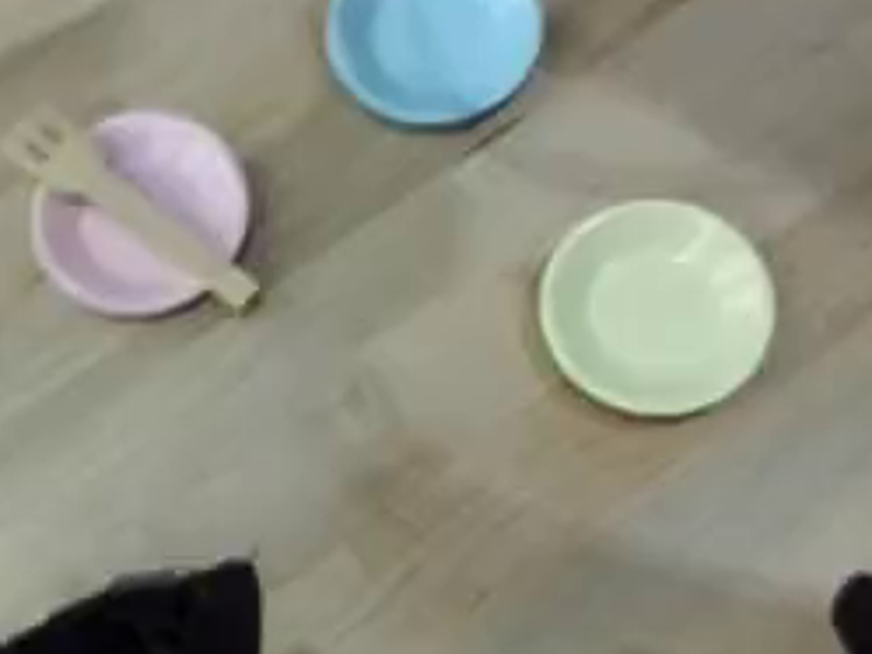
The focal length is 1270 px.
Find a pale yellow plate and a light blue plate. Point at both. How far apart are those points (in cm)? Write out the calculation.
Pale yellow plate: at (660, 306), depth: about 44.8 cm
Light blue plate: at (432, 12), depth: about 48.3 cm
Gap in the image plane: about 13.9 cm
Depth gap = 48.3 - 44.8 = 3.5 cm
Total distance = sqrt(gap in the image plane^2 + depth gap^2) = sqrt(13.9^2 + 3.5^2) = 14.3 cm
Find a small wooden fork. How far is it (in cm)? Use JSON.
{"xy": [50, 148], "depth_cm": 47.3}
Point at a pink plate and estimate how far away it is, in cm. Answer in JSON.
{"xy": [169, 152], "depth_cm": 47.2}
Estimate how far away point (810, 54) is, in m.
0.472
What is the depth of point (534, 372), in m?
0.450
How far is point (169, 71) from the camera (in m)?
0.489
